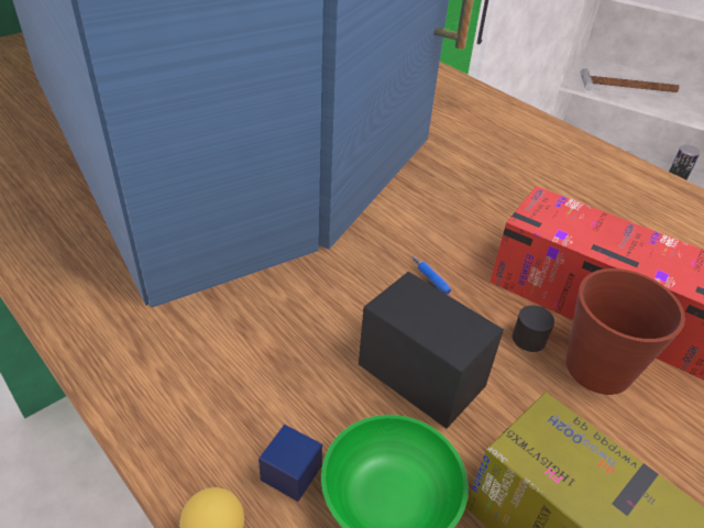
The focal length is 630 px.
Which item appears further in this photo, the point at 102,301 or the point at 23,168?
the point at 23,168

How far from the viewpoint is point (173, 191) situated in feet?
1.628

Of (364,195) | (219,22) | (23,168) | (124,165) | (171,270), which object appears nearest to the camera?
(219,22)

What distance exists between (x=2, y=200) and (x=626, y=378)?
624 mm

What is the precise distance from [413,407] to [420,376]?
0.125 ft

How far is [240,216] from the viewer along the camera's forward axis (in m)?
0.547

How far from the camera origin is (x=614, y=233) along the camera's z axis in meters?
0.550

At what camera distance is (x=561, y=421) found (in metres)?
0.401

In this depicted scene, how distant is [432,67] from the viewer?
70.7cm

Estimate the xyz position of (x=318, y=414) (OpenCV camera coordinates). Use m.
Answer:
(-0.026, 0.116, 0.486)

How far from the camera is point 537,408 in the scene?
0.408 metres

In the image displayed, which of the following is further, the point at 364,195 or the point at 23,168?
the point at 23,168

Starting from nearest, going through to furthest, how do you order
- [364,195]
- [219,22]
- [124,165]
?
1. [219,22]
2. [124,165]
3. [364,195]

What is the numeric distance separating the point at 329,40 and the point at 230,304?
242 millimetres

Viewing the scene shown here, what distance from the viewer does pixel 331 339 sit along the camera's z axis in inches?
21.34

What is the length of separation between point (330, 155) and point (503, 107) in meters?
0.407

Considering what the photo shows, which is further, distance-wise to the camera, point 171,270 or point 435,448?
point 171,270

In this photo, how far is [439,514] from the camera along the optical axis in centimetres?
42.0

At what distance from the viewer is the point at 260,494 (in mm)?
435

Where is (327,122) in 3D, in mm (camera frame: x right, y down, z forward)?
(-21, -119, 532)

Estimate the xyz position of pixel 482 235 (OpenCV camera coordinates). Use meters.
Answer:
(0.136, -0.029, 0.657)

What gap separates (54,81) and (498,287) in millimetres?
497
